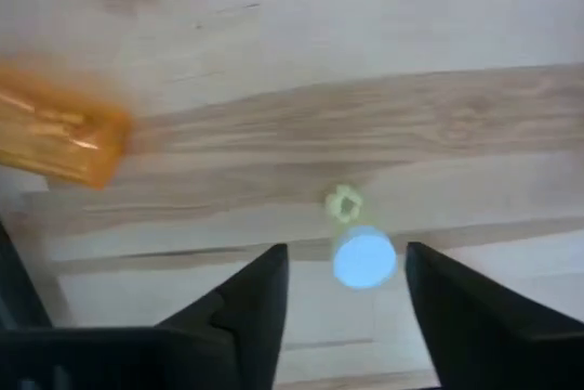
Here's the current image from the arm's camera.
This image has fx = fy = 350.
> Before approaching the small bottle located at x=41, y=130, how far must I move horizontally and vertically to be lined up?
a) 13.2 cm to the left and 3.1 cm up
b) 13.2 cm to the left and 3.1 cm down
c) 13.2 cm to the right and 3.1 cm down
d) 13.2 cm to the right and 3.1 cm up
a
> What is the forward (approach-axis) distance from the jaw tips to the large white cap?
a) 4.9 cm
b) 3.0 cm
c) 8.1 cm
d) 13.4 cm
b
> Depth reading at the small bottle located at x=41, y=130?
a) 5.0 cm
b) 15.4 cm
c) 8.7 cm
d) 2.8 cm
b
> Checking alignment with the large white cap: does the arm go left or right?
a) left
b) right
b
